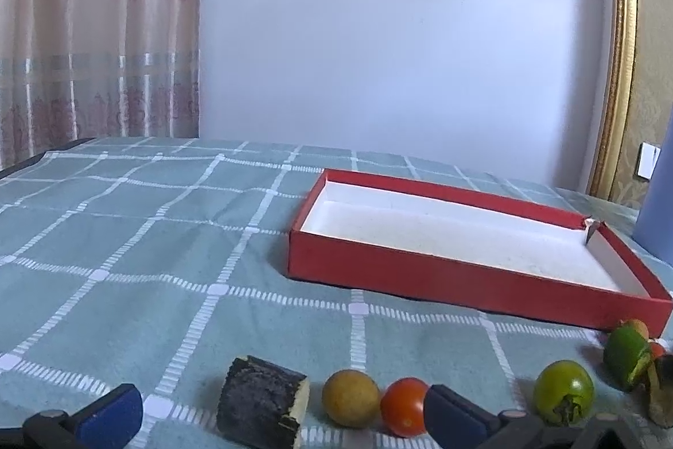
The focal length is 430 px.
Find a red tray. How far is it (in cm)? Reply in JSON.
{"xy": [467, 265], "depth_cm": 25.1}
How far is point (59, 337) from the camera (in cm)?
21.2
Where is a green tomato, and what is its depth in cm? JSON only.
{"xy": [563, 393], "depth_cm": 16.7}
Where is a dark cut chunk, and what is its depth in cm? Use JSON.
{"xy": [263, 414], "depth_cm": 14.9}
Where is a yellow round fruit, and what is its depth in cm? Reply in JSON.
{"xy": [350, 398], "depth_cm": 17.2}
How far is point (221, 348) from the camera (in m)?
0.219
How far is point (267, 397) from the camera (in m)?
0.151
